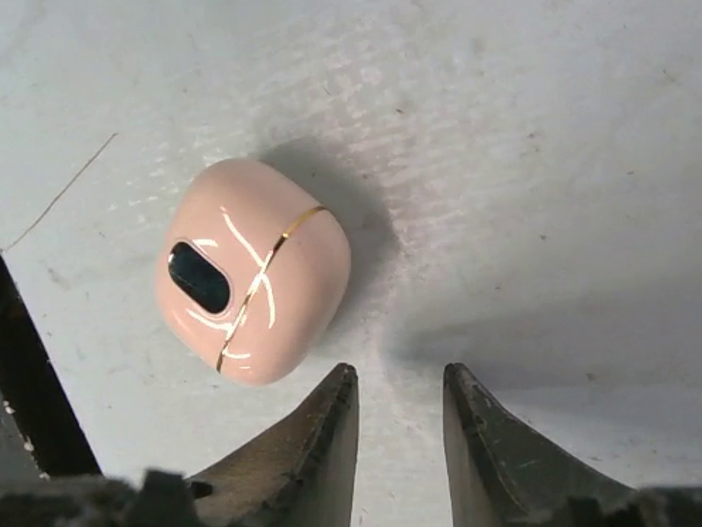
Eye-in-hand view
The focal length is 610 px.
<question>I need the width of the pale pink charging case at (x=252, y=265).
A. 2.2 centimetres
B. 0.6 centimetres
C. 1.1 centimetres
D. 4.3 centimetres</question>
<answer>D.</answer>
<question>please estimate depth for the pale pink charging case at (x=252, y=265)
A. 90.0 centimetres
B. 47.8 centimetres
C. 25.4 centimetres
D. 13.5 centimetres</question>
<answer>D.</answer>
